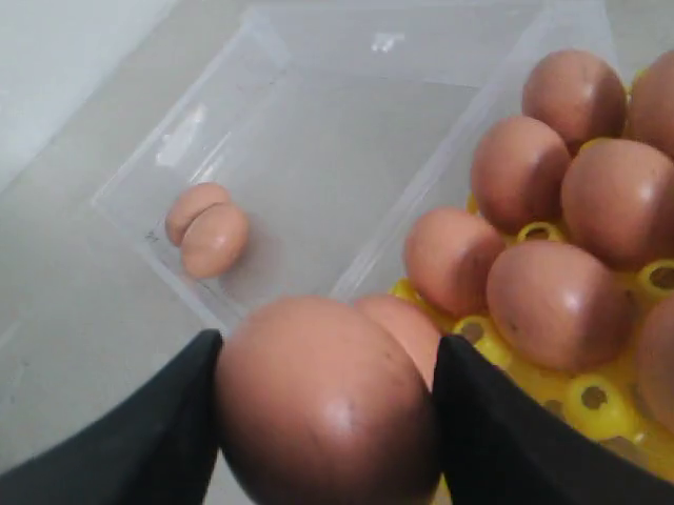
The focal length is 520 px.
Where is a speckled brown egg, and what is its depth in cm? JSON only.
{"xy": [574, 92], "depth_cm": 23.0}
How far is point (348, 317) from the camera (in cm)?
10.3
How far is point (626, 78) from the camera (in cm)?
30.2
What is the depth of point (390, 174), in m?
0.36
